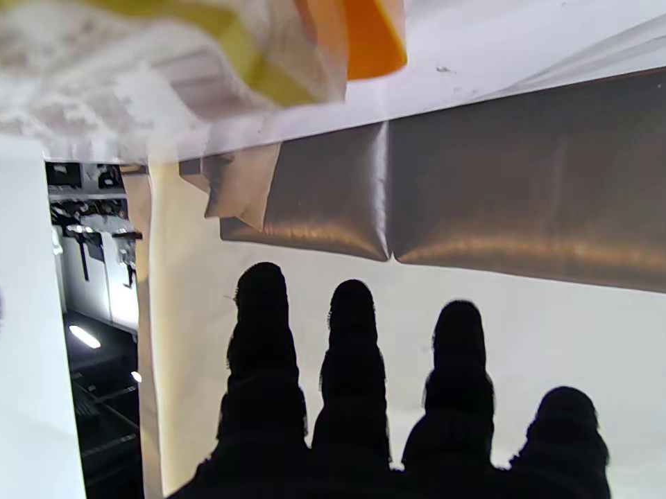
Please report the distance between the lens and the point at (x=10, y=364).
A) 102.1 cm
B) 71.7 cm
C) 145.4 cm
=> A)
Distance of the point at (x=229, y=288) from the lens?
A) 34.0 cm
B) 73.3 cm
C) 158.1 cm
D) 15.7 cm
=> B)
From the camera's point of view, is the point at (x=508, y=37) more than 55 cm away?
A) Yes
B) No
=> B)
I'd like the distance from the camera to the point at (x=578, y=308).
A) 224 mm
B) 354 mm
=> B)
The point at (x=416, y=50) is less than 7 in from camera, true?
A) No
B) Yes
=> A)
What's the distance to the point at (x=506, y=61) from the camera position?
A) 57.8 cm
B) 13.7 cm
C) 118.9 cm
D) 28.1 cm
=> D)
